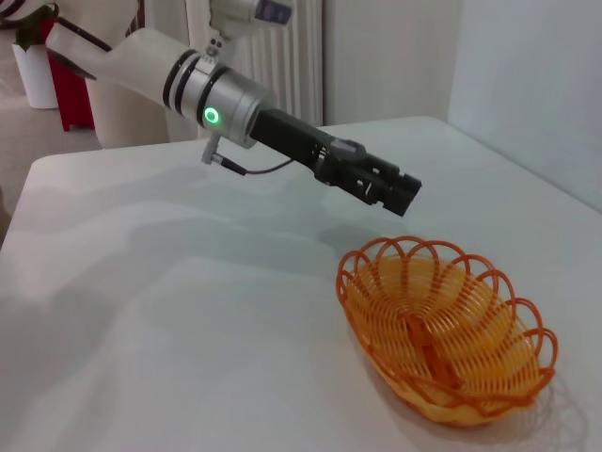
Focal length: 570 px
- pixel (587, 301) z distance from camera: 47.0 cm
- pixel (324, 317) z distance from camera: 45.4 cm
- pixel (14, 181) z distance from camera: 226.8 cm
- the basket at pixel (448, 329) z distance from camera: 43.0 cm
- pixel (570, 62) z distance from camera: 62.6 cm
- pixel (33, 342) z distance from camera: 43.2 cm
